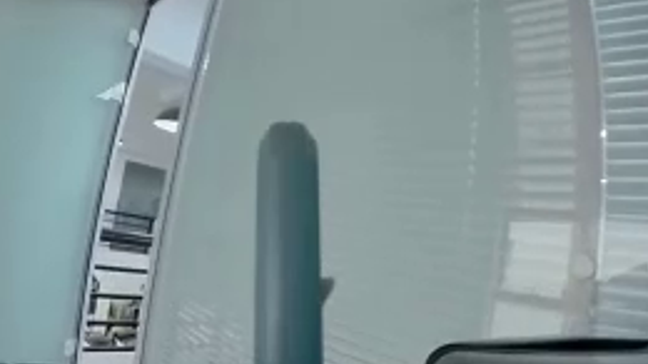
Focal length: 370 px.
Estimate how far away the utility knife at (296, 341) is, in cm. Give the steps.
Actual span: about 1.8 cm
Edges: (255, 340), (322, 342)
Apparent span = sqrt((322 - 255)^2 + (342 - 340)^2) = 67 px
Distance from the camera = focal length * actual span / apparent span = 370 * 1.8 / 67 = 9.9 cm
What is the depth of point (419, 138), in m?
0.653
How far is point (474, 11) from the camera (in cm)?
61.3
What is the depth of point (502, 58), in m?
0.564
